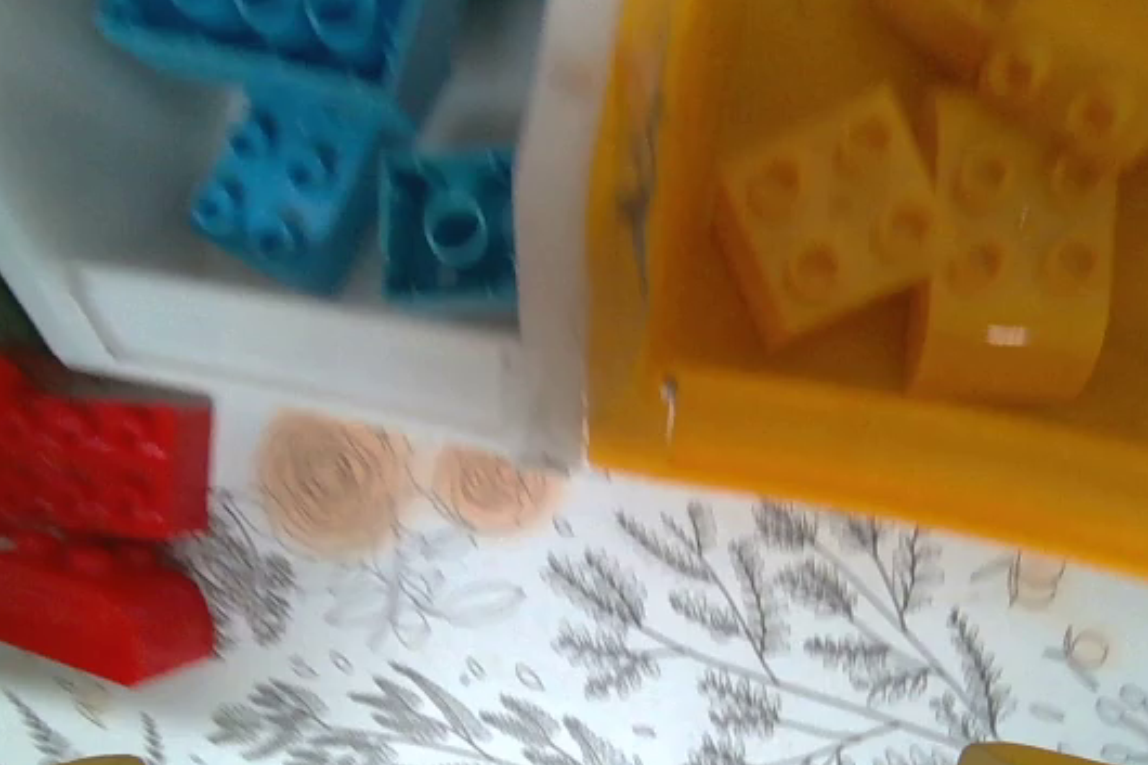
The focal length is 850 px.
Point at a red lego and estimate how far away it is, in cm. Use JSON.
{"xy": [115, 614], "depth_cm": 18.8}
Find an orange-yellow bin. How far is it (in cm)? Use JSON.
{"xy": [757, 7], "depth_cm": 18.0}
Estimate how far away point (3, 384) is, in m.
0.206
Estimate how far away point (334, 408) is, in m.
0.176
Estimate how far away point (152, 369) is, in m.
0.184
